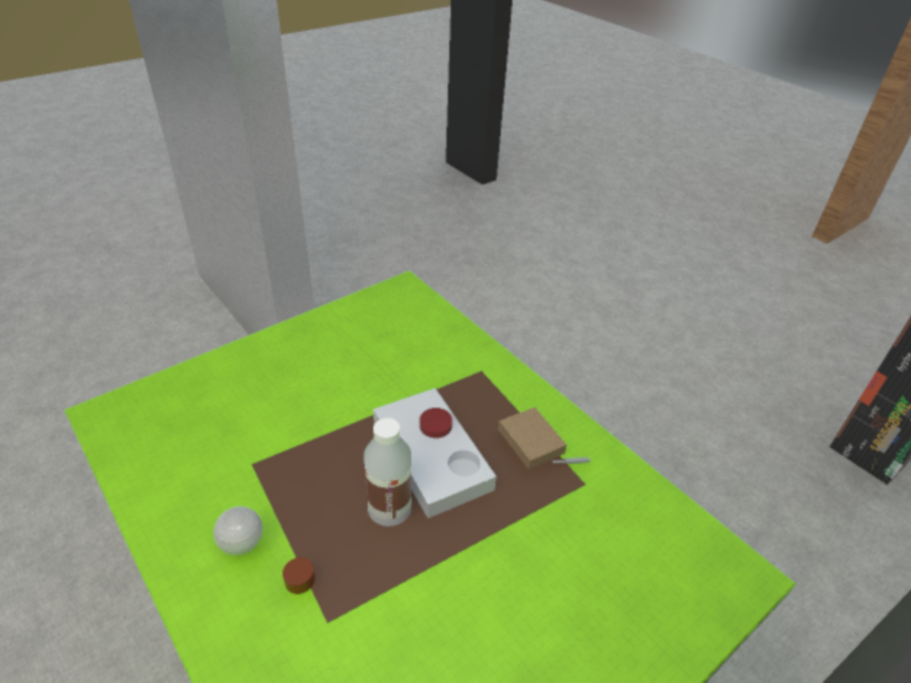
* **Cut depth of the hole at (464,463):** 1.8 centimeters
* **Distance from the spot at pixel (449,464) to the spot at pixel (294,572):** 24.7 centimeters
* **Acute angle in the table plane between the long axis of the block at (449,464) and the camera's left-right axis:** 62 deg
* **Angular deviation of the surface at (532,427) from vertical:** 90 deg
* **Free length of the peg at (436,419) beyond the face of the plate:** 1.2 centimeters
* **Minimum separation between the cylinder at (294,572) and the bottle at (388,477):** 9.8 centimeters
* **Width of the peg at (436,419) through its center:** 4.8 centimeters
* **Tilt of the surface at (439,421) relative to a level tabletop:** 0 deg
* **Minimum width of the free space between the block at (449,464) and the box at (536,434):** 5.9 centimeters
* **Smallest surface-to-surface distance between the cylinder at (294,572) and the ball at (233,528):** 4.7 centimeters
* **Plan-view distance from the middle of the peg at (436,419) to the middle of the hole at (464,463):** 7.6 centimeters
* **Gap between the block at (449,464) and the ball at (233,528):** 19.4 centimeters
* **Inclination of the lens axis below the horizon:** 41 deg
